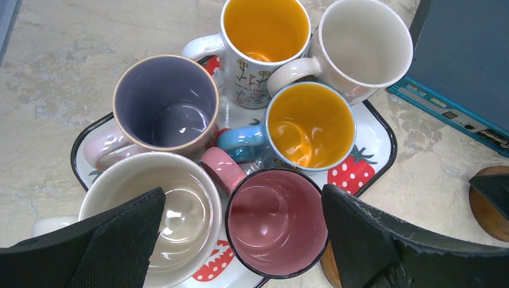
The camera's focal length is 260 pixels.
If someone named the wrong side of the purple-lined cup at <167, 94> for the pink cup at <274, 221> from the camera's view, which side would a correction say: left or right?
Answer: right
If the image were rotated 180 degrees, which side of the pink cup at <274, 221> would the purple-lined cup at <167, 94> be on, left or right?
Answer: right
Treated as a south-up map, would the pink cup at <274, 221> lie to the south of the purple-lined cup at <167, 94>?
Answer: no
